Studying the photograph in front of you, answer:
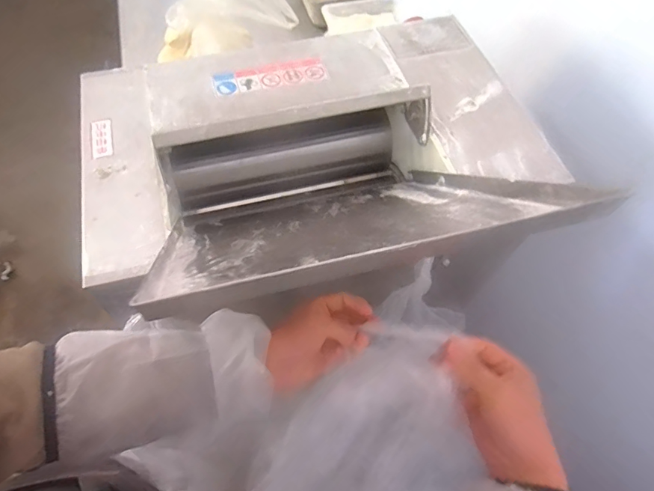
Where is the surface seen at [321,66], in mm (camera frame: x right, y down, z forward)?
(-11, -257, 631)

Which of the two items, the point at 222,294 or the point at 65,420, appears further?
the point at 65,420

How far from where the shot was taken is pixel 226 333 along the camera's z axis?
0.43 metres

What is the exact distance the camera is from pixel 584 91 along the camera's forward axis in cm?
77.5

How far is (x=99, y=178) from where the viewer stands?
1.644 ft

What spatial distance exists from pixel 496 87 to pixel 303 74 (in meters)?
0.27

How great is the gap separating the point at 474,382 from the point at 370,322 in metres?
0.12

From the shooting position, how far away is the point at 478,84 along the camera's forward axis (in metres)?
0.62

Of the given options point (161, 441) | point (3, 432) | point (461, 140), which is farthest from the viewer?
point (461, 140)

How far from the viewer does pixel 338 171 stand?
2.345ft

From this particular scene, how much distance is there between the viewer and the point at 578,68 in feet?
2.54

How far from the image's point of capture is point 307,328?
17.74 inches

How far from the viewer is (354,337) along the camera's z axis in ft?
1.52

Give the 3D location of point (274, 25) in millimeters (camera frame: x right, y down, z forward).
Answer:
(-146, -593, 1176)

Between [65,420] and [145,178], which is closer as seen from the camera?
[65,420]

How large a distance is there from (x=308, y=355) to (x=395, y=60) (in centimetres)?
44.8

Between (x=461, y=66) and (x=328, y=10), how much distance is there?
794 millimetres

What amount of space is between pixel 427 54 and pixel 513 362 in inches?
17.81

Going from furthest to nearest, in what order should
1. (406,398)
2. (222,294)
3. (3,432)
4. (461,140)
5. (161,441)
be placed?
(461,140)
(406,398)
(161,441)
(3,432)
(222,294)

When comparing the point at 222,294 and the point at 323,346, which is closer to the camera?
the point at 222,294

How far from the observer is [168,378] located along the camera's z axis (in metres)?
0.38

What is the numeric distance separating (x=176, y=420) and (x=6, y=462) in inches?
5.42

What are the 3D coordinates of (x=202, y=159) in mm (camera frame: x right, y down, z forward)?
(-186, -127, 631)
